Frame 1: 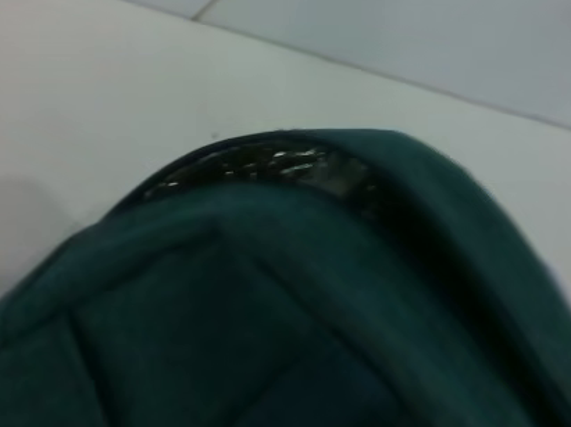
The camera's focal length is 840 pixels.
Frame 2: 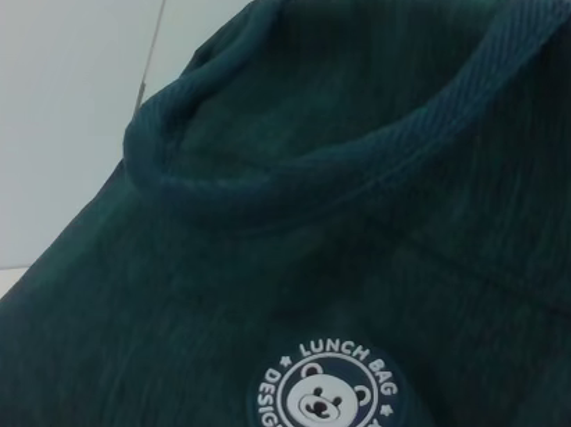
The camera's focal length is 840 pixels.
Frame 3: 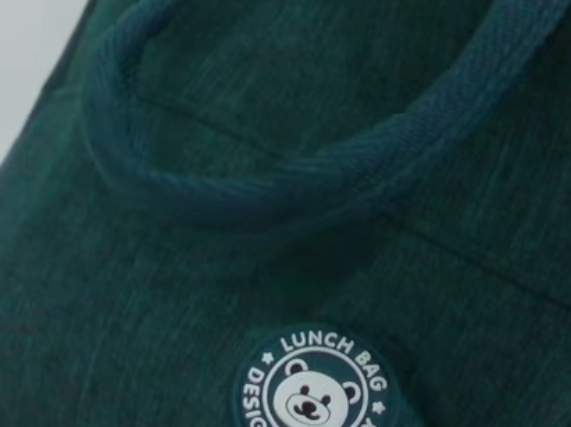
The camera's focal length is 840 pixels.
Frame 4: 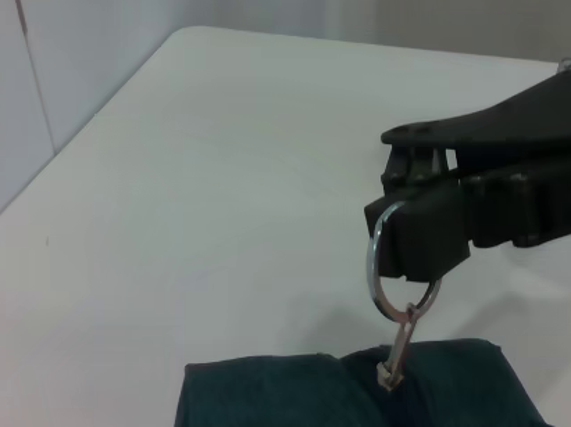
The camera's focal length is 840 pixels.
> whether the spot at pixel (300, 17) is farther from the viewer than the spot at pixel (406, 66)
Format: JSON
{"estimate": true}
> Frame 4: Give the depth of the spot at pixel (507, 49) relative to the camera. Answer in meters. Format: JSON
{"estimate_m": 1.45}
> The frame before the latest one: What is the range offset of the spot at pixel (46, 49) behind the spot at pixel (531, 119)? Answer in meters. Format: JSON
{"estimate_m": 0.32}
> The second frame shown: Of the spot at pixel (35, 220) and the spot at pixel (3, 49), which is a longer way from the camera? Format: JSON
{"estimate": "spot at pixel (35, 220)"}
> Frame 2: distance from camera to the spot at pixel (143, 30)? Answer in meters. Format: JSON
{"estimate_m": 0.60}
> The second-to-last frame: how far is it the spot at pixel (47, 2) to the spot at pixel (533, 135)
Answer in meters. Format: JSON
{"estimate_m": 0.38}
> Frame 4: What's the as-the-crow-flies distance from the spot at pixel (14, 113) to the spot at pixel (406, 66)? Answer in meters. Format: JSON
{"estimate_m": 0.33}
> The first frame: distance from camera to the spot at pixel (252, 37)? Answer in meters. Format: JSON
{"estimate_m": 0.51}
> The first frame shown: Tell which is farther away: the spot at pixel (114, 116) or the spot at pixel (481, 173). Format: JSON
{"estimate": "spot at pixel (481, 173)"}
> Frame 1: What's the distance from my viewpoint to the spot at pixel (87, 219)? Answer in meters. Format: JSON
{"estimate_m": 0.36}
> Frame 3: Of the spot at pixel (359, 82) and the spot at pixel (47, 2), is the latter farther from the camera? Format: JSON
{"estimate": true}
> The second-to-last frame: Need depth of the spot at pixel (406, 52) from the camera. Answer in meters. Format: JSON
{"estimate_m": 0.22}
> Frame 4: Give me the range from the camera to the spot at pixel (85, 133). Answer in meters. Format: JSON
{"estimate_m": 0.65}
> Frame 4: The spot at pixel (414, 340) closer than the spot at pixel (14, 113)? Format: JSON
{"estimate": true}
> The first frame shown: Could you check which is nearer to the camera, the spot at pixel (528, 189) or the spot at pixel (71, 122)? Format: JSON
{"estimate": "spot at pixel (71, 122)"}
